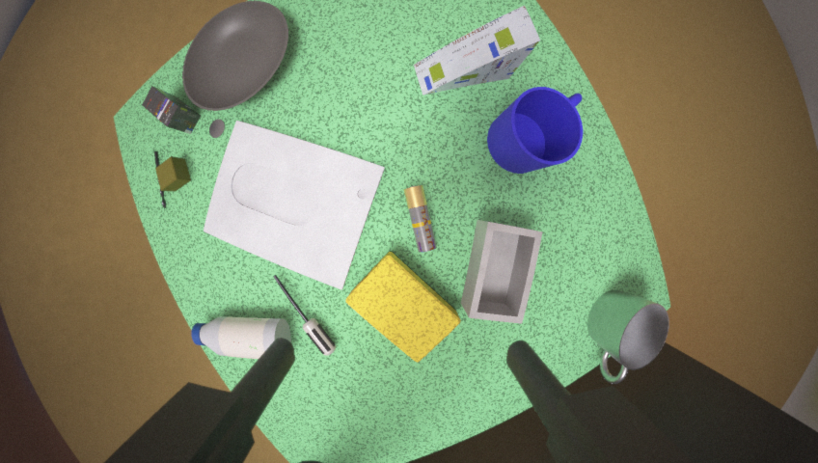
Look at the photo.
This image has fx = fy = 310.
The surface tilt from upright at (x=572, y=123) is 0 deg.
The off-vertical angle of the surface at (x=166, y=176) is 90 deg.
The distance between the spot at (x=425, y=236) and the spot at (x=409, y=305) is 74mm.
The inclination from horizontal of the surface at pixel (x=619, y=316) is 89 deg.
